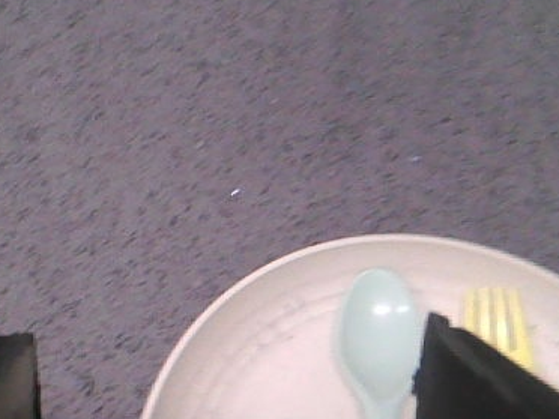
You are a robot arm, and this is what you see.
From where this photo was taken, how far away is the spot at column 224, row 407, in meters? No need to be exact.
0.28m
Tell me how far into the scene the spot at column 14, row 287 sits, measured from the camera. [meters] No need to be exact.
0.30m
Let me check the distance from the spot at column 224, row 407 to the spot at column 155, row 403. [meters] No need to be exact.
0.03m
